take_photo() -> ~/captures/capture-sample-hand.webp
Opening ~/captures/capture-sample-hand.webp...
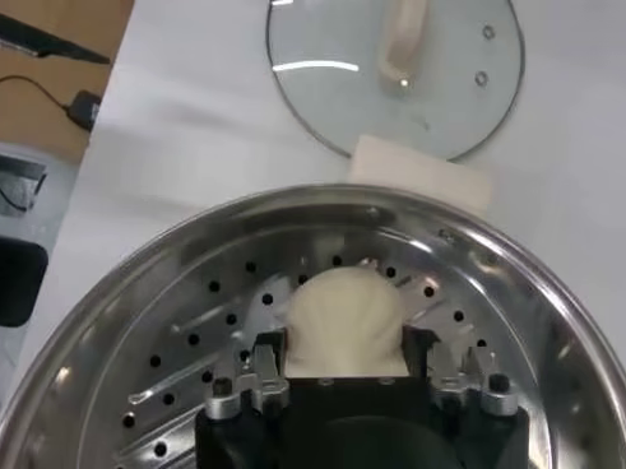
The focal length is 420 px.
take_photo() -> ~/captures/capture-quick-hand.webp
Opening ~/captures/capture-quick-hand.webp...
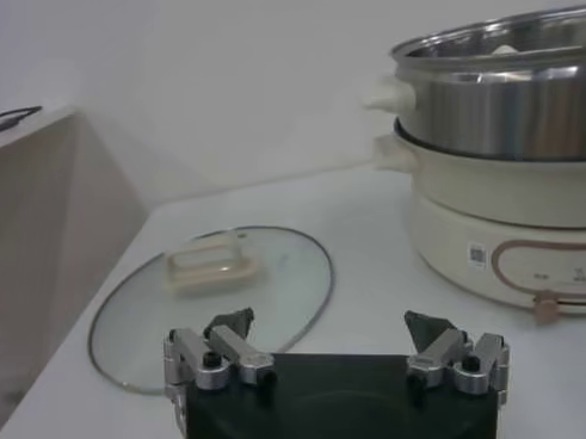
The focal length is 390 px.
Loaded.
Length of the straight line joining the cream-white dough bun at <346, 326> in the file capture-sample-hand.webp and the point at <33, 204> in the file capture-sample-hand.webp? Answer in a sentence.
The 3D distance between the cream-white dough bun at <346, 326> in the file capture-sample-hand.webp and the point at <33, 204> in the file capture-sample-hand.webp comes to 0.918 metres.
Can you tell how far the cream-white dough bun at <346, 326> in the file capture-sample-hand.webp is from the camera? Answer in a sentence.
Seen from the camera, the cream-white dough bun at <346, 326> in the file capture-sample-hand.webp lies at a depth of 0.225 metres.
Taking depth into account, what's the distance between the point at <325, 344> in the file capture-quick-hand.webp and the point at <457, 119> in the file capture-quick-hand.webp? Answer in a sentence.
The 3D distance between the point at <325, 344> in the file capture-quick-hand.webp and the point at <457, 119> in the file capture-quick-hand.webp comes to 0.228 metres.
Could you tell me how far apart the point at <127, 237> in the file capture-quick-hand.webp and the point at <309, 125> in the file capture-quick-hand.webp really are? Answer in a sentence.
The actual distance between the point at <127, 237> in the file capture-quick-hand.webp and the point at <309, 125> in the file capture-quick-hand.webp is close to 0.435 metres.
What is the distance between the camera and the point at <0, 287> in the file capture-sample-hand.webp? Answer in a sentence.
The distance from the camera to the point at <0, 287> in the file capture-sample-hand.webp is 0.806 metres.
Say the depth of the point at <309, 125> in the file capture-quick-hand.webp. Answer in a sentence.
The depth at the point at <309, 125> in the file capture-quick-hand.webp is 0.696 metres.
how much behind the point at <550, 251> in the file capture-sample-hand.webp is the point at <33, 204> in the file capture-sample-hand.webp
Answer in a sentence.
The range offset of the point at <33, 204> in the file capture-sample-hand.webp beyond the point at <550, 251> in the file capture-sample-hand.webp is 0.471 metres.
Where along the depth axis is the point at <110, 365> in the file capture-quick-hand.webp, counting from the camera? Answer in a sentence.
The point at <110, 365> in the file capture-quick-hand.webp has a depth from the camera of 0.397 metres.
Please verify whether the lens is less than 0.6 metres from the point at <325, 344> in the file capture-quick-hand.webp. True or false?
True
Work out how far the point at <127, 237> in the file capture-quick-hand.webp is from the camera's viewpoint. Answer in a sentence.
Measured from the camera, the point at <127, 237> in the file capture-quick-hand.webp is 0.815 metres away.
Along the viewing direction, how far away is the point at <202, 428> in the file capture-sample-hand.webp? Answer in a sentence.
The depth of the point at <202, 428> in the file capture-sample-hand.webp is 0.141 metres.
